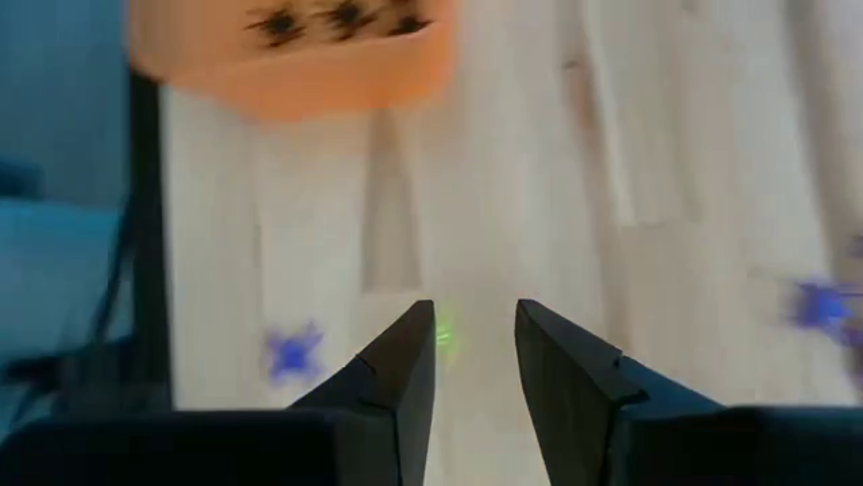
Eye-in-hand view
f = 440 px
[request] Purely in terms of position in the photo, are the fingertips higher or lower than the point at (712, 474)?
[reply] higher
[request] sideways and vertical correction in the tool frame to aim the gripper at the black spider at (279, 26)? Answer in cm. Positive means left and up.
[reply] [9.7, 8.2]
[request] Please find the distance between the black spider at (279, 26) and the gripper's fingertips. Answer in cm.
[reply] 20.5
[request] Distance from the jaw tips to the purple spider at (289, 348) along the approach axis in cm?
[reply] 8.8
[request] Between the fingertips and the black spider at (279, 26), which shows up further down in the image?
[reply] the fingertips
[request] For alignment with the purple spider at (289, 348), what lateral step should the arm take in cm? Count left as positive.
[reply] 8.6
